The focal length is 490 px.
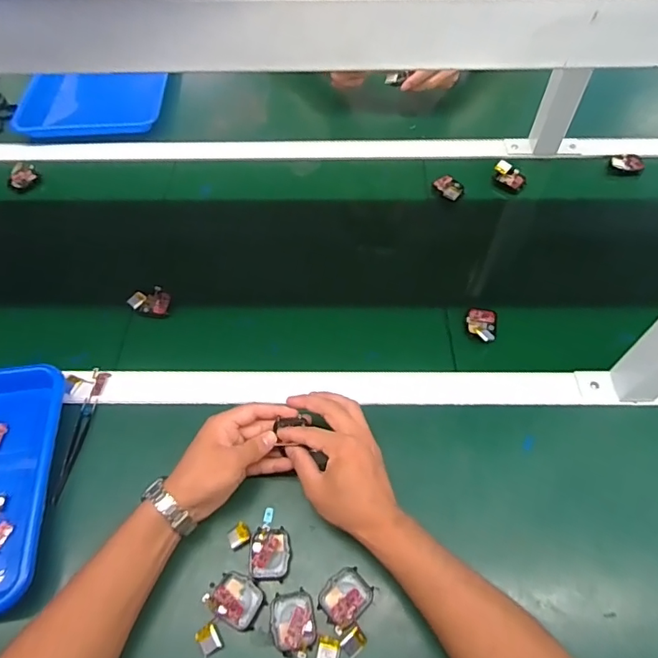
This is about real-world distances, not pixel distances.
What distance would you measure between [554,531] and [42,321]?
63.6cm

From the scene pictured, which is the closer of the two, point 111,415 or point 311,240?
point 111,415

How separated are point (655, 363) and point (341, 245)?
2.926 feet

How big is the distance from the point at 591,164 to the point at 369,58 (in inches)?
25.34

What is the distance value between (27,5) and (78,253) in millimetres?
1129

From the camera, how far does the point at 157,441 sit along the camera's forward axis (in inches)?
23.44

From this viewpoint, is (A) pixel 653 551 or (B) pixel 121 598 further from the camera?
(A) pixel 653 551

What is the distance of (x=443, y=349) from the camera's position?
60.0 cm

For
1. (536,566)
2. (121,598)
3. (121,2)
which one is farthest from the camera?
(536,566)

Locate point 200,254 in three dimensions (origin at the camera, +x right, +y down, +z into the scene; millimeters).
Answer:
(-333, -192, 1272)

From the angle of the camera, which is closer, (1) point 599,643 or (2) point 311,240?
(1) point 599,643

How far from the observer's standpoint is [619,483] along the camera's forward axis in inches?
19.97

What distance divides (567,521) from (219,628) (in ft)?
1.14

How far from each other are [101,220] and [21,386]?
85.8cm

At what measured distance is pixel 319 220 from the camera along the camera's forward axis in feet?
4.15

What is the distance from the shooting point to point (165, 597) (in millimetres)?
450

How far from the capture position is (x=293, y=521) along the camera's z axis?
0.49 metres

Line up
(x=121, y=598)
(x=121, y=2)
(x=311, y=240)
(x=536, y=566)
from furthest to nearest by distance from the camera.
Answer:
(x=311, y=240)
(x=536, y=566)
(x=121, y=598)
(x=121, y=2)

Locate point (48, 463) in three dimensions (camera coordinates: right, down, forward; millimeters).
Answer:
(-283, 136, 497)

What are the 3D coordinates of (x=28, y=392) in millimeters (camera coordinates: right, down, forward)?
(-331, 70, 541)

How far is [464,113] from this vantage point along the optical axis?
964 millimetres

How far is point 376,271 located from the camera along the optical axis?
1.32 metres

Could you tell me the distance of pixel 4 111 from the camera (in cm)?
84.9
